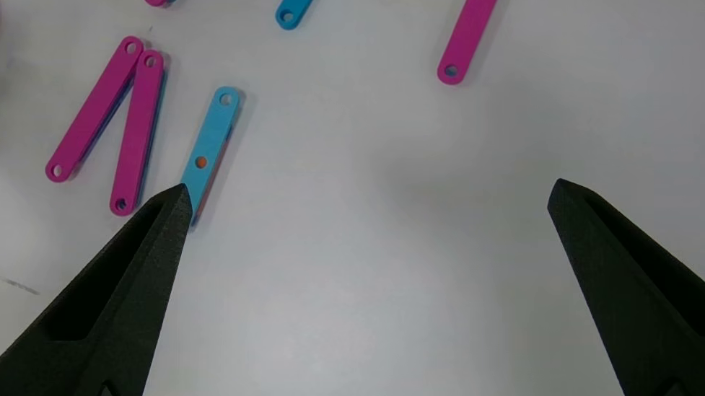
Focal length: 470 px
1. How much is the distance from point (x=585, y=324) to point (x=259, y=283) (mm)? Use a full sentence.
A straight line from point (x=585, y=324) to point (x=259, y=283) would be 228 millimeters long.
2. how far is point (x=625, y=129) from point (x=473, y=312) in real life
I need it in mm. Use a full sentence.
Point (x=625, y=129) lies at a distance from point (x=473, y=312) of about 163 millimeters.
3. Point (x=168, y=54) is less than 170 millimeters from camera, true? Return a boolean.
false
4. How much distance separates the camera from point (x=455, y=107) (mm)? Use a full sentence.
In this image, the depth of point (x=455, y=107) is roughly 342 millimeters.
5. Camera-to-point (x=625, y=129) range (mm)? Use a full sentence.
In this image, the depth of point (x=625, y=129) is roughly 330 millimeters.
